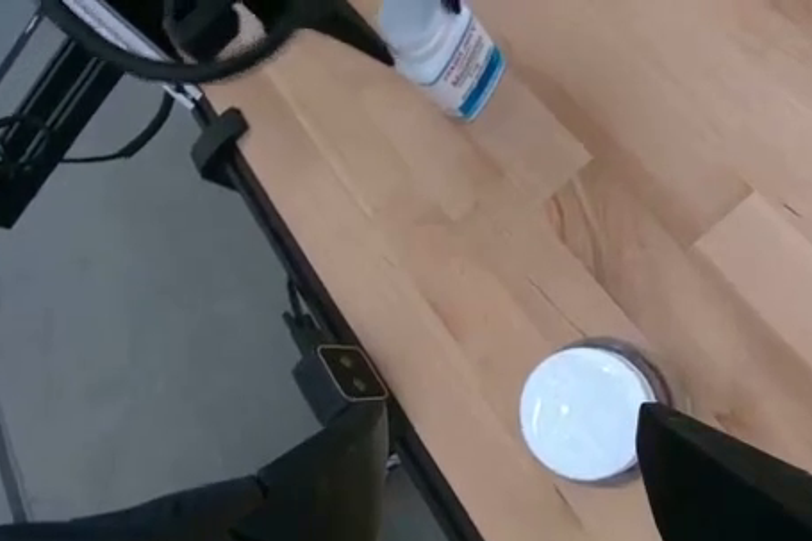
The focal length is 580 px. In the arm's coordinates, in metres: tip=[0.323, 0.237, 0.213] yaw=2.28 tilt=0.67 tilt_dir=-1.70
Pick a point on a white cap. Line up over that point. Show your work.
White cap: at (586, 391)
Spot straight below the gripper: (680, 405)
Offset right in the image ≈ -0.018 m
Offset up in the image ≈ 0.006 m
Image right, in the arm's axes = (cos(yaw), sin(yaw)) = (cos(2.28), sin(2.28)) = (-0.651, 0.759)
Image up, in the arm's axes = (-sin(yaw), cos(yaw)) = (-0.759, -0.651)
Move = offset right * image right + offset up * image up = -0.018 * (-0.651, 0.759) + 0.006 * (-0.759, -0.651) = (0.007, -0.018) m
Target = tip + move = (0.323, 0.237) + (0.007, -0.018) = (0.330, 0.219) m
Length of the move = sqrt(0.007^2 + (-0.018)^2) = 0.019 m
Lined up before the move (within 0.02 m)? 0.019 < 0.02, so yes
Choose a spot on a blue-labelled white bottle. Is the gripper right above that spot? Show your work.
Blue-labelled white bottle: at (447, 54)
Spot straight below the gripper: (680, 405)
Offset right in the image ≈ -0.109 m
Offset up in the image ≈ 0.196 m
Image right, in the arm's axes = (cos(yaw), sin(yaw)) = (cos(2.28), sin(2.28)) = (-0.651, 0.759)
Image up, in the arm's axes = (-sin(yaw), cos(yaw)) = (-0.759, -0.651)
Move = offset right * image right + offset up * image up = -0.109 * (-0.651, 0.759) + 0.196 * (-0.759, -0.651) = (-0.078, -0.210) m
Target = tip + move = (0.323, 0.237) + (-0.078, -0.210) = (0.245, 0.027) m
Length of the move = sqrt((-0.078)^2 + (-0.210)^2) = 0.224 m
Lined up (within 0.02 m)? 0.224 >= 0.02, so no
